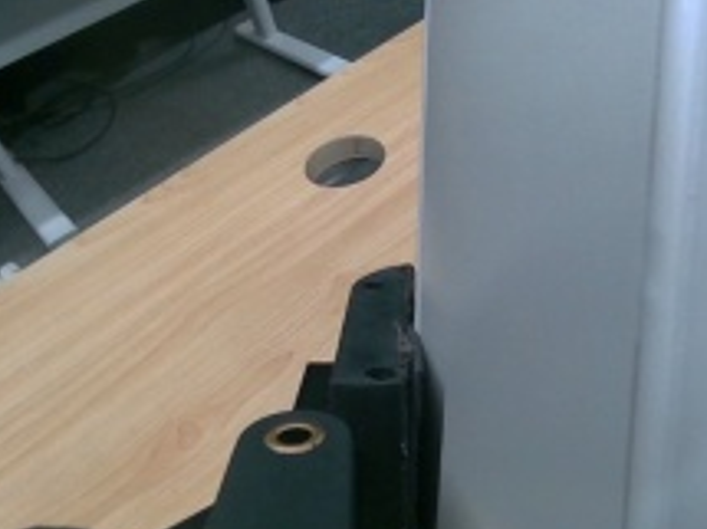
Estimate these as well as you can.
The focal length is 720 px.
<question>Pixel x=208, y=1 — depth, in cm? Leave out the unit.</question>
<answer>214.6</answer>
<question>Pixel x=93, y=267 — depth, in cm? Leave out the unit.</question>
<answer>41.4</answer>
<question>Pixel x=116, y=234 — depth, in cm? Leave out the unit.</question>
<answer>43.1</answer>
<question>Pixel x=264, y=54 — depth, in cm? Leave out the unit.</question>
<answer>197.6</answer>
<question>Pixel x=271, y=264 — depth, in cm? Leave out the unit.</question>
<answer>38.3</answer>
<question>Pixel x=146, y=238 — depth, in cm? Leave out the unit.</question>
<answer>42.3</answer>
